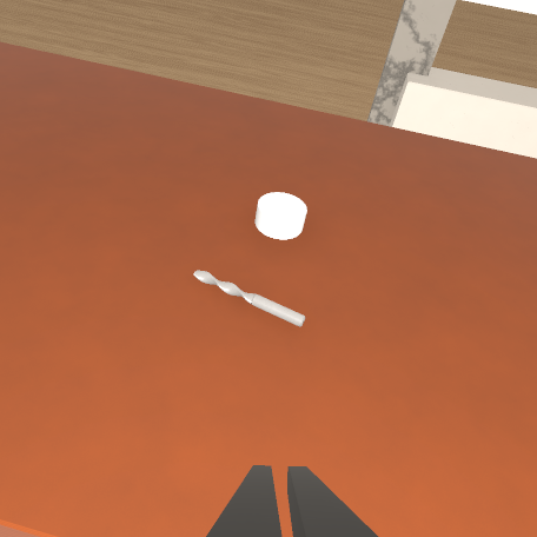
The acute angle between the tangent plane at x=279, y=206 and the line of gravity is 90°.
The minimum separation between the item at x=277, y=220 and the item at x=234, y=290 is 3.2 in.
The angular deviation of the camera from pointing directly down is 48°.
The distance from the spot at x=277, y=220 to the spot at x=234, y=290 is 3.6 in.
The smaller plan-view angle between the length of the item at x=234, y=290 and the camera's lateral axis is 26°.
